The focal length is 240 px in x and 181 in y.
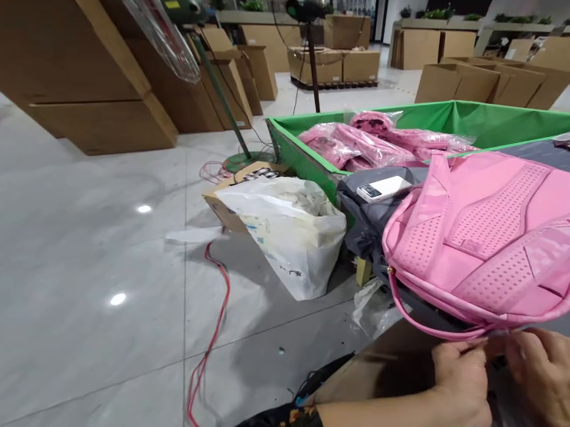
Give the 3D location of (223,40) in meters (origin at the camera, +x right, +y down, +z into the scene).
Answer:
(-0.876, -3.401, 3.849)

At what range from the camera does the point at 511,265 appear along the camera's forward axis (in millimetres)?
265

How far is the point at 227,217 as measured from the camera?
1478mm

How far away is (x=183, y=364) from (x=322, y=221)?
2.978ft

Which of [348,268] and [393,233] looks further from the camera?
[348,268]

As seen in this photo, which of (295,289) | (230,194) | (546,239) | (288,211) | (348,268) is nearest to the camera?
(546,239)

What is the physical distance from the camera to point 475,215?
0.383 m

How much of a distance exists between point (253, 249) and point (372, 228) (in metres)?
0.996

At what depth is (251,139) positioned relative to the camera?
7.038 feet

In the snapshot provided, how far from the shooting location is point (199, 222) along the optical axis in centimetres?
168.8

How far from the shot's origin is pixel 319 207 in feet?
3.021

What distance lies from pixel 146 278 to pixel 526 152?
184.0 centimetres

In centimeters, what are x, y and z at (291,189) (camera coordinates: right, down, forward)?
(2.8, -12.5, 97.3)

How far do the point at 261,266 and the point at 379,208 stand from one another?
3.016 ft

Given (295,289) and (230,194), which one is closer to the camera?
(230,194)

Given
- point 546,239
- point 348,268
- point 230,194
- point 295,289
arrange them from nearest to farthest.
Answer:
point 546,239
point 230,194
point 295,289
point 348,268

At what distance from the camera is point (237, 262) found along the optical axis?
138.4cm

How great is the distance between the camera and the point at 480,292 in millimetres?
260

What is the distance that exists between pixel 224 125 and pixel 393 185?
8.576 ft

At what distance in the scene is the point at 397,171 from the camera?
0.660 m

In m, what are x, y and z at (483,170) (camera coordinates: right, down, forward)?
(0.436, -0.130, 0.442)

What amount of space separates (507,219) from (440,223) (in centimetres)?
15.8

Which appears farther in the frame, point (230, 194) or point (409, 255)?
point (230, 194)
